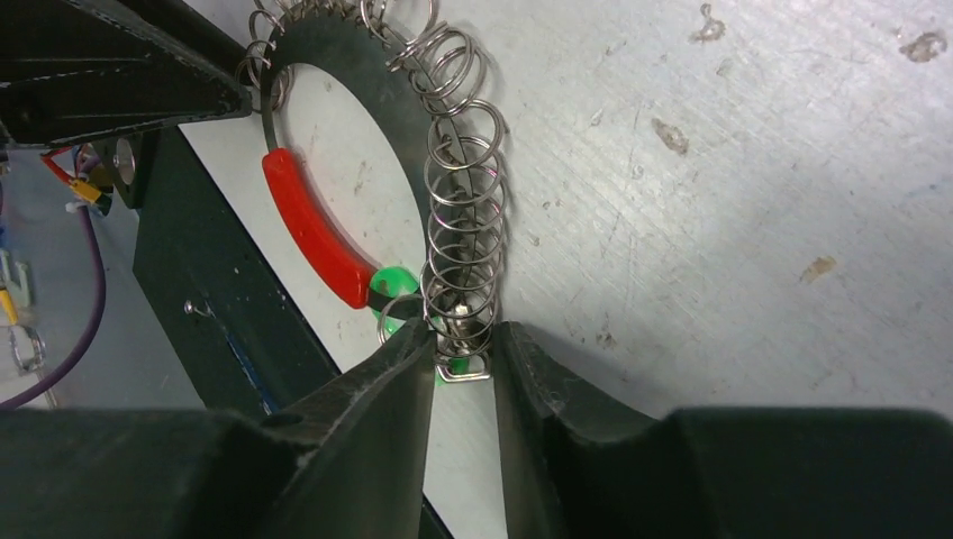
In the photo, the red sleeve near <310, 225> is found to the left of the gripper.
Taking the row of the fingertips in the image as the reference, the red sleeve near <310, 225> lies above it.
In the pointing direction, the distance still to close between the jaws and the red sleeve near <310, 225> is 58 mm.
